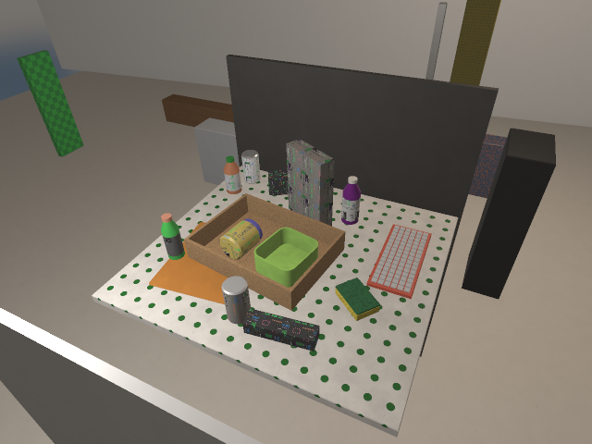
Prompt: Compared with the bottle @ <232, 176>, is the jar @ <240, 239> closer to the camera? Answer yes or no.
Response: yes

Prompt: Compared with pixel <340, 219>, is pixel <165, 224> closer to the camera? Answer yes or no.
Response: yes

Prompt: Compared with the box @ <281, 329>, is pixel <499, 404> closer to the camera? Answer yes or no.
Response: no

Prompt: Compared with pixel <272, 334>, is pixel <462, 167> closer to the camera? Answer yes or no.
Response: no

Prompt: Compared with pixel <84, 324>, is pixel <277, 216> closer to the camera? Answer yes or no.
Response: yes

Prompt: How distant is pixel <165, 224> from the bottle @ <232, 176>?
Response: Around 39 cm.

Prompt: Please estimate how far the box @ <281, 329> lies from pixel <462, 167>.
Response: Close to 79 cm.

